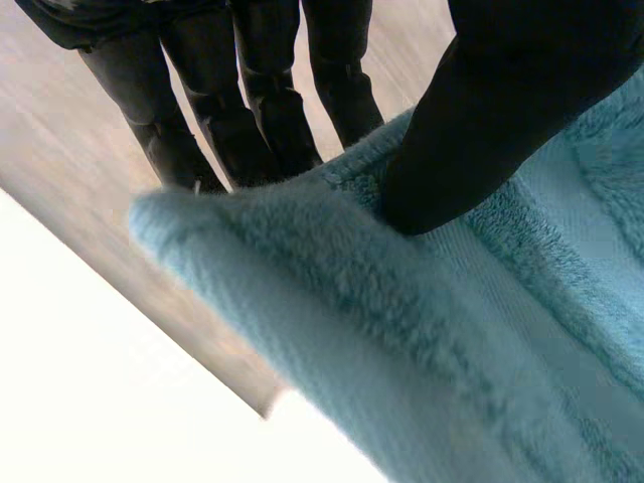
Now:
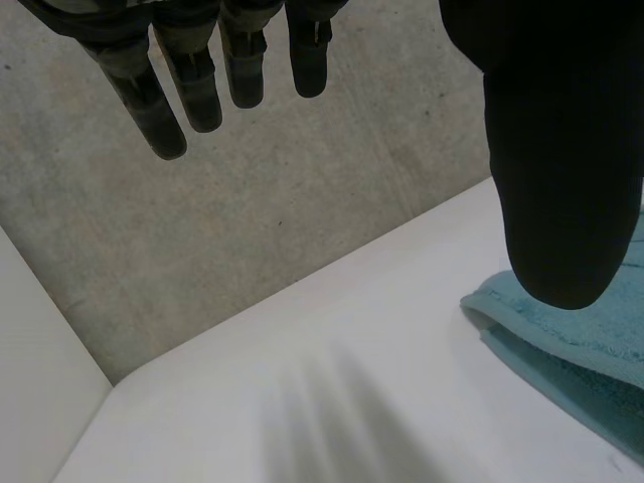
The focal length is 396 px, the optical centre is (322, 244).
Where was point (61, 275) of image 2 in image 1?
[195, 334]
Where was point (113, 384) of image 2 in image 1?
[262, 416]
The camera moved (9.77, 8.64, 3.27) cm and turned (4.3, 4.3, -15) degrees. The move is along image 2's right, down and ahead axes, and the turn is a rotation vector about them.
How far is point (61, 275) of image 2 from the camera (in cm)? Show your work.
In image 1: (195, 334)
Lens distortion: small
With the camera's turn undone = (195, 334) rotated by (-4.3, -4.3, 15) degrees = (135, 327)
Parallax in x = 135 - 61 = 74 px
Pixels from centre = 135 - 322 = -187 px
Depth = (focal length * move right - pixels from centre * move ahead) / parallax = (396 * 9.77 - (-187) * 3.27) / 74 = (3868.92 - (-611.49)) / 74 = 4480.41 / 74 = 60.5 cm
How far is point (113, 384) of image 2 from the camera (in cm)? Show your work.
In image 1: (262, 416)
Lens distortion: small
With the camera's turn undone = (262, 416) rotated by (-4.3, -4.3, 15) degrees = (180, 429)
Parallax in x = 180 - 113 = 67 px
Pixels from centre = 180 - 322 = -142 px
Depth = (focal length * move right - pixels from centre * move ahead) / parallax = (396 * 9.77 - (-142) * 3.27) / 67 = (3868.92 - (-464.34)) / 67 = 4333.26 / 67 = 64.7 cm
